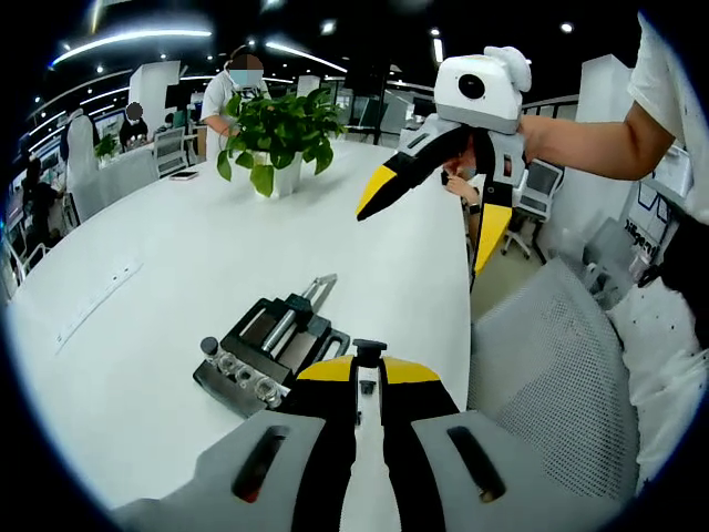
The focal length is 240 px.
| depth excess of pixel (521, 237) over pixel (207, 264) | 78 inches |
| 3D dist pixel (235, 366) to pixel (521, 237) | 118 inches |
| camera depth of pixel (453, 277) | 17 inches |
